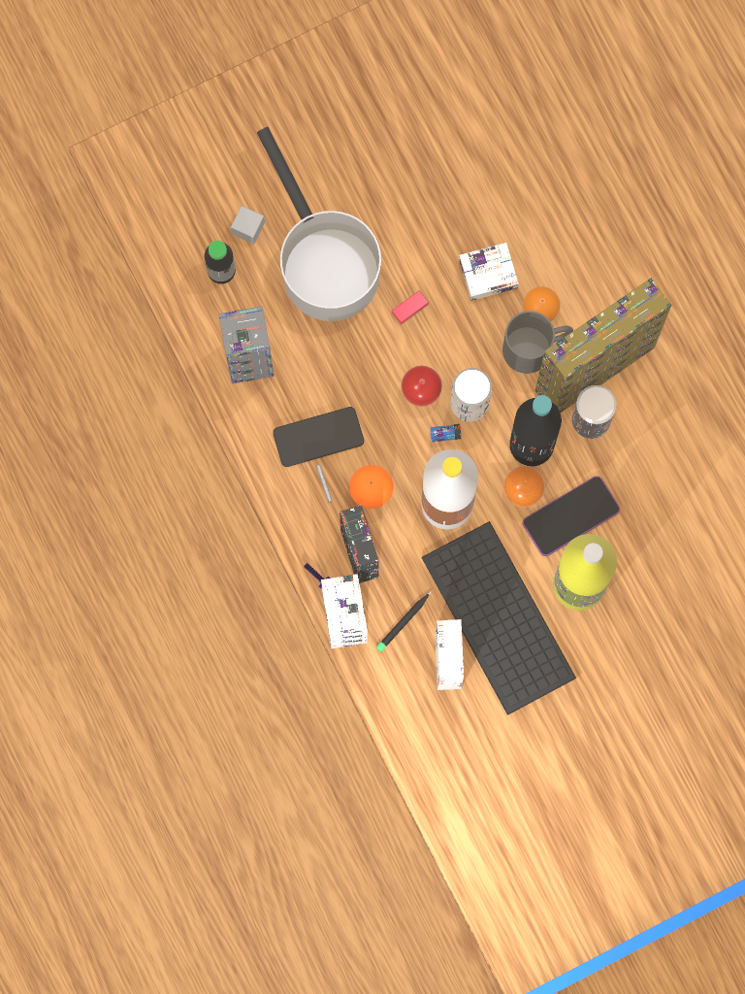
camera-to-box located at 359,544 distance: 455 centimetres.
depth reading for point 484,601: 469 centimetres.
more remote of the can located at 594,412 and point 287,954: Point 287,954.
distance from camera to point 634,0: 491 centimetres.
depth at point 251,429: 476 centimetres.
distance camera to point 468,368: 466 centimetres.
